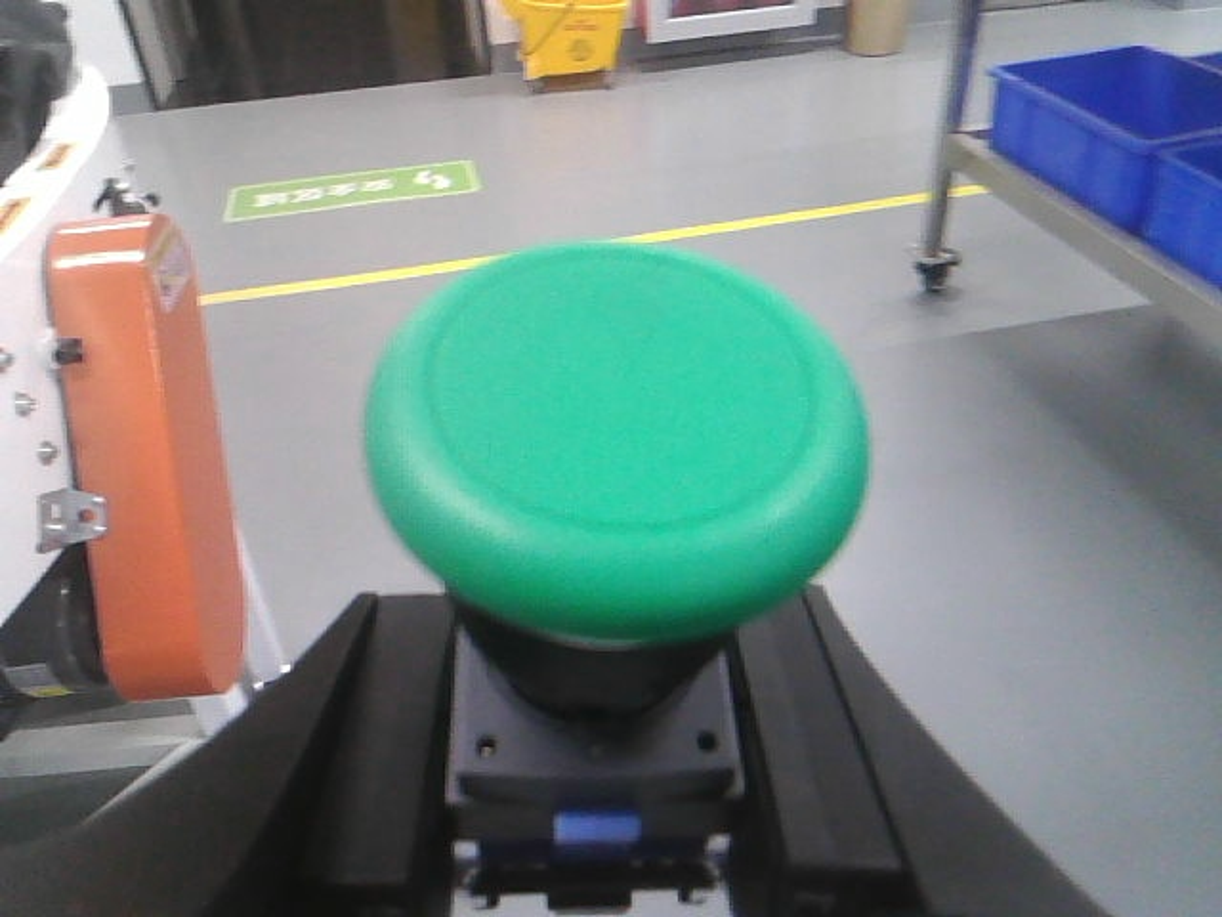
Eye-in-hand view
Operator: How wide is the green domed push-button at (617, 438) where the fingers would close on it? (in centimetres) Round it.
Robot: 4 centimetres.
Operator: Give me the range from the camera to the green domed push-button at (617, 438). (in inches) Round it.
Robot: 3 inches.
